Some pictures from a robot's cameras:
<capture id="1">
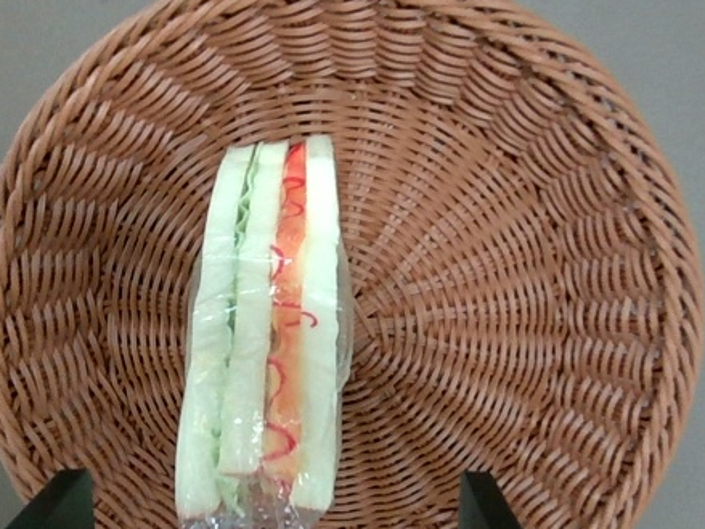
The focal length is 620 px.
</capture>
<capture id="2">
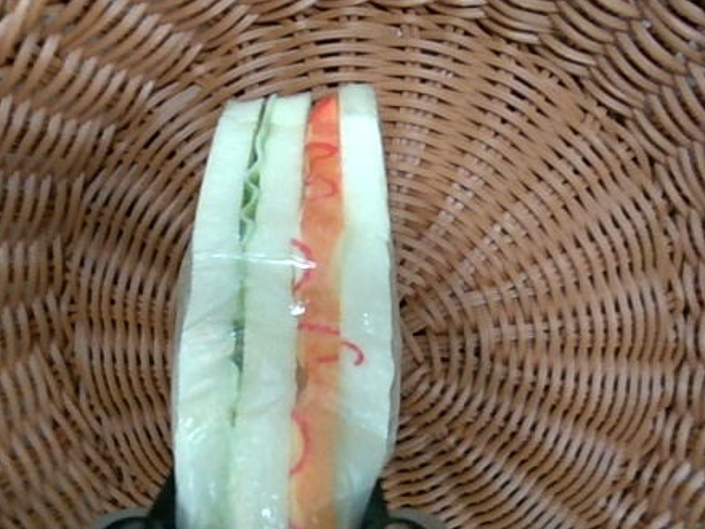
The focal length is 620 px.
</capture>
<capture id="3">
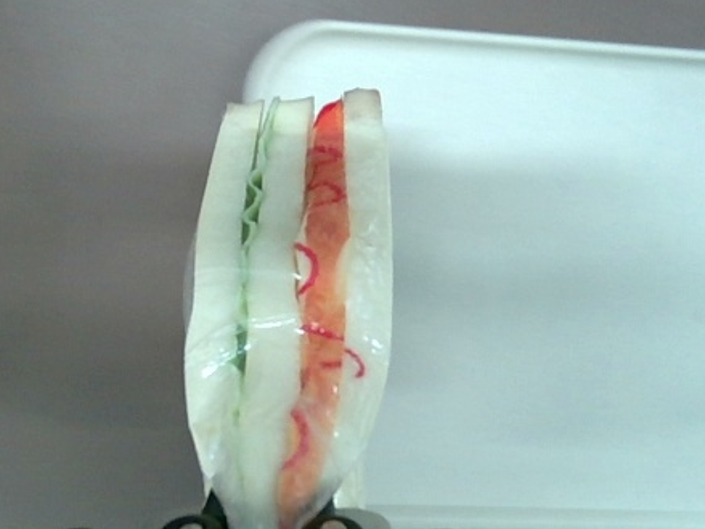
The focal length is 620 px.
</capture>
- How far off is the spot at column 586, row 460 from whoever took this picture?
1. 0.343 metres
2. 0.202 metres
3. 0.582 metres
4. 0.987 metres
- 1. 0.343 metres
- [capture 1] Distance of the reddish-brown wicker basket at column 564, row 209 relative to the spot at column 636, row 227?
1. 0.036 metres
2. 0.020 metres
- 1. 0.036 metres
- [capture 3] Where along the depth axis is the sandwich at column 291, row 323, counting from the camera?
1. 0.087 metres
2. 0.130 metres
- 2. 0.130 metres
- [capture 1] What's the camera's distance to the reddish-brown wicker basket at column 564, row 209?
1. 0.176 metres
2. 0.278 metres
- 2. 0.278 metres
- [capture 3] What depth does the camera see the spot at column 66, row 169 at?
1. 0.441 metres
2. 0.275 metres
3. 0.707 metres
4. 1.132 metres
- 2. 0.275 metres
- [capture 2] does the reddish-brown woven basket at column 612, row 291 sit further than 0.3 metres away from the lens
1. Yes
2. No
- 2. No
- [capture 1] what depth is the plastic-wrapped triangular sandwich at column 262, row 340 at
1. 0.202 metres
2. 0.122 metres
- 1. 0.202 metres
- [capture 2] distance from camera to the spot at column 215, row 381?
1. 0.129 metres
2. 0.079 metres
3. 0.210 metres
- 1. 0.129 metres
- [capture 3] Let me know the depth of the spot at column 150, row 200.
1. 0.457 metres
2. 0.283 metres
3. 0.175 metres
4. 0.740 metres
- 2. 0.283 metres
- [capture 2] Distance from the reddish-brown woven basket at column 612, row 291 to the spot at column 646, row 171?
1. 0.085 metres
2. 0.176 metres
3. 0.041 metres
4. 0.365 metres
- 3. 0.041 metres
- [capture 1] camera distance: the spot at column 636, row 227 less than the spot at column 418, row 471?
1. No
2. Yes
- 2. Yes
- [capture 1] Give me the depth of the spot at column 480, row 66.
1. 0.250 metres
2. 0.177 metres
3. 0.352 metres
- 1. 0.250 metres
